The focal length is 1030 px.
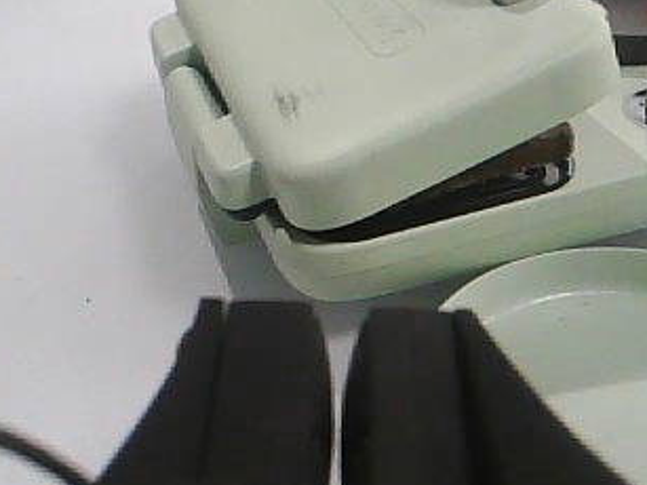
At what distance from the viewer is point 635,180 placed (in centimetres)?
47.6

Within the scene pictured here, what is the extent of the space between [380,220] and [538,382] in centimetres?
9.6

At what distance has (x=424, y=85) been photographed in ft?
1.446

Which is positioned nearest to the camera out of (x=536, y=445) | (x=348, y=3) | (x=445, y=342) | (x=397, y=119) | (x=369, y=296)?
(x=536, y=445)

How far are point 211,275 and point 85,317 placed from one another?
0.213ft

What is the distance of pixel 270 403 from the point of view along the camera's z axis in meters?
0.096

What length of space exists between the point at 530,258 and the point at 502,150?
0.064 metres

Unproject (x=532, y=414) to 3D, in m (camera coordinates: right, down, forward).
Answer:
(0.018, 0.015, 0.092)

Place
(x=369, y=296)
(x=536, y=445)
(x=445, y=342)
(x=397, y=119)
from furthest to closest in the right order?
(x=369, y=296)
(x=397, y=119)
(x=445, y=342)
(x=536, y=445)

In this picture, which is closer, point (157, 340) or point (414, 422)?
point (414, 422)

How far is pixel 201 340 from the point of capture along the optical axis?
0.348 feet

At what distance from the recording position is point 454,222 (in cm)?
45.7

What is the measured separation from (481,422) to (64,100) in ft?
2.111

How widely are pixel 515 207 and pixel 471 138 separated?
0.148 ft

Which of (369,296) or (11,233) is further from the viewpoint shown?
(11,233)

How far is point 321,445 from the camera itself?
98mm

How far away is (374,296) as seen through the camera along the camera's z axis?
47.8cm

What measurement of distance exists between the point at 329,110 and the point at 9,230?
0.732 feet

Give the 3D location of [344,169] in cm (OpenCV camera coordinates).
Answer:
(0.9, -3.0, 42.8)

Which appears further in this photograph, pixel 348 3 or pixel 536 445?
pixel 348 3

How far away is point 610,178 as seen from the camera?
0.474 metres

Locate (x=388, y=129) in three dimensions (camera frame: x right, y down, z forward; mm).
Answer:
(27, -47, 431)

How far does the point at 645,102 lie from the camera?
0.515 meters
